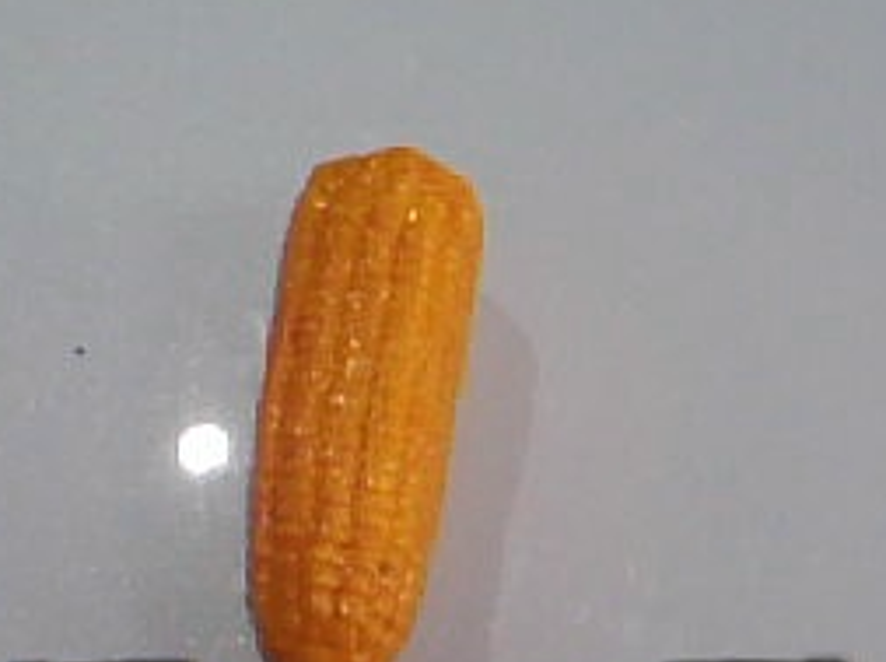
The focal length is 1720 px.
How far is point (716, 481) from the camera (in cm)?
39.5
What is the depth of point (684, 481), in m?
0.40
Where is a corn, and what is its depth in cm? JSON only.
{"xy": [386, 229], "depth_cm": 39.1}
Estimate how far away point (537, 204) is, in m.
0.45
